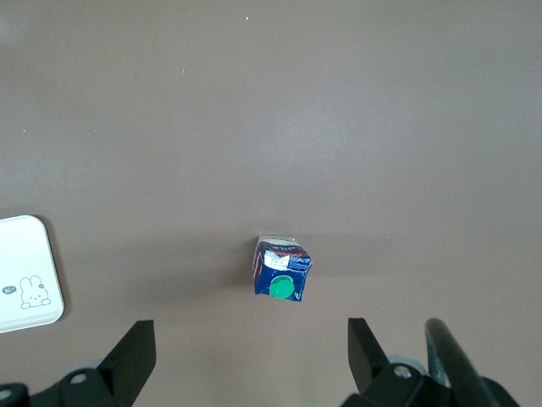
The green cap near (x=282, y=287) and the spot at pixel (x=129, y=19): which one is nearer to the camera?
green cap near (x=282, y=287)
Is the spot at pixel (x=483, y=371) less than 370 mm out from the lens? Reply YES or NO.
NO.
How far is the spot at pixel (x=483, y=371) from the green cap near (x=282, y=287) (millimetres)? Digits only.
545
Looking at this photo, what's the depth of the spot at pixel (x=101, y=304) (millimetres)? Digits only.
657
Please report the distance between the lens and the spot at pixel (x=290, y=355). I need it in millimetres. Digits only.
674
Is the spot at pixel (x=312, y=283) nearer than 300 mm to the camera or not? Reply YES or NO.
NO.
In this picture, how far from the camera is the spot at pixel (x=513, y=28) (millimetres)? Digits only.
624
